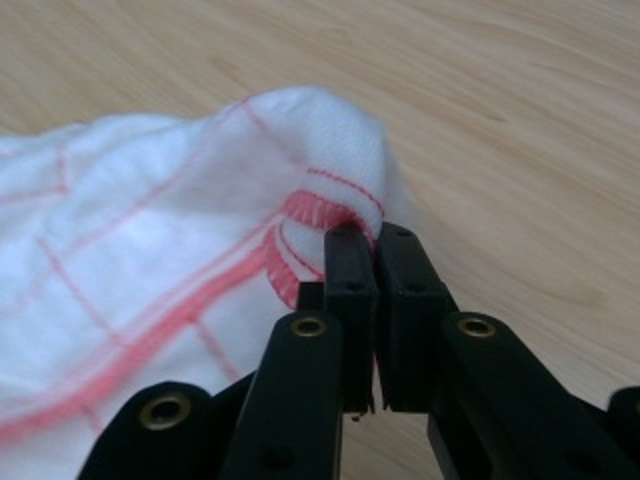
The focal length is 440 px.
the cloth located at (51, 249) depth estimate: 6.6 inches
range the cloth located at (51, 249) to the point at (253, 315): 3.4 inches
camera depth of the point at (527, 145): 7.9 inches
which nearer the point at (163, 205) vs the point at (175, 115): the point at (163, 205)
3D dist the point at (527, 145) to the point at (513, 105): 1.0 inches
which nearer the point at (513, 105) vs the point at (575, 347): the point at (575, 347)
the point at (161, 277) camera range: 6.4 inches
